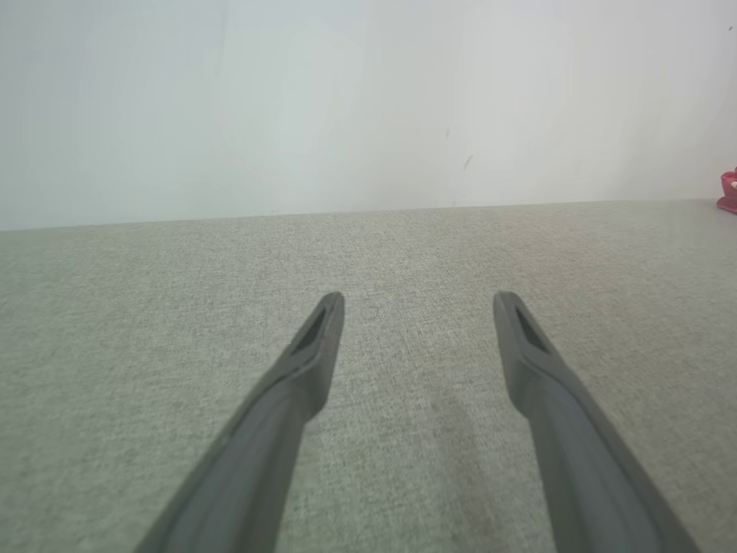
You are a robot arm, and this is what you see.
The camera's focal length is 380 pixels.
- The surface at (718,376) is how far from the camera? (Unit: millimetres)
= 138
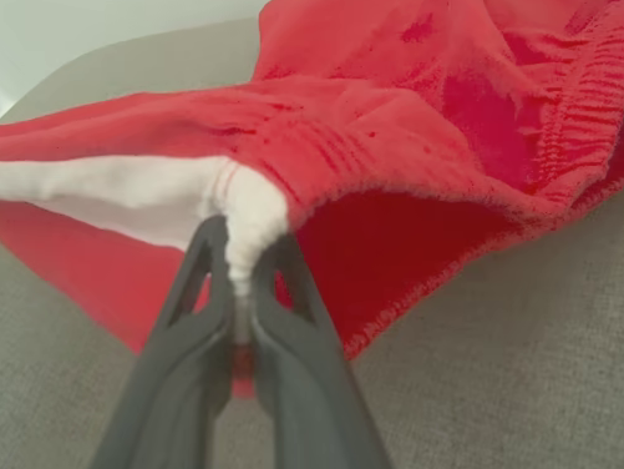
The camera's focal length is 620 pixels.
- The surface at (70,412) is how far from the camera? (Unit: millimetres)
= 269
